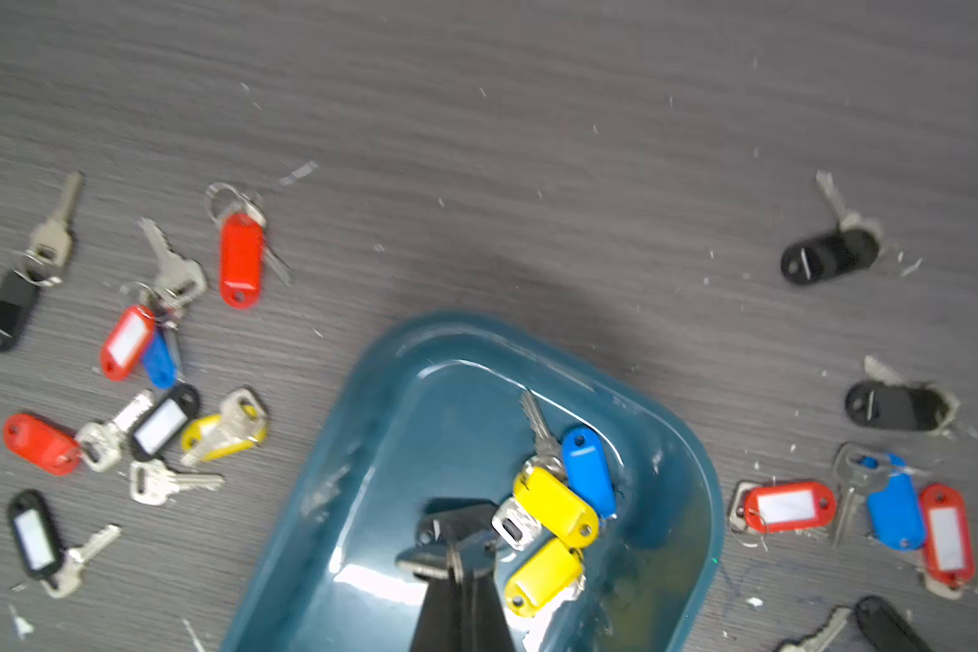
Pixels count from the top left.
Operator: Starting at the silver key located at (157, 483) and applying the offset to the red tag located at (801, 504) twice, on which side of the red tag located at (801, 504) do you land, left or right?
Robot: right
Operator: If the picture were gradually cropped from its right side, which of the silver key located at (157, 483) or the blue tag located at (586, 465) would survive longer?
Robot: the silver key
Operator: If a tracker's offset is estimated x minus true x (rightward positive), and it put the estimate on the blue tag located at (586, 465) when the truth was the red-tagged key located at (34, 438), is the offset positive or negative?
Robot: positive
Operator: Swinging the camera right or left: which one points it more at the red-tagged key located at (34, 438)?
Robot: left
